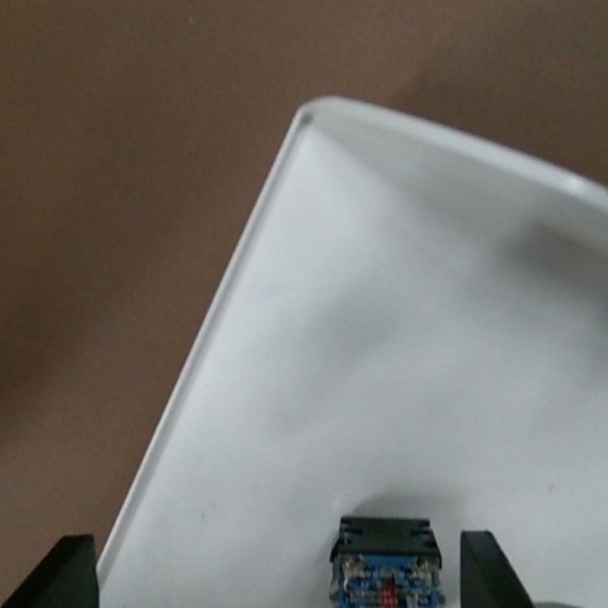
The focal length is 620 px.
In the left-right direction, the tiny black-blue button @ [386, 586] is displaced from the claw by 3.4 centimetres to the right.
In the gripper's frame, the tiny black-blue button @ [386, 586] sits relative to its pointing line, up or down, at 3.5 centimetres down.
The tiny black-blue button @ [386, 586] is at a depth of 20.7 centimetres.
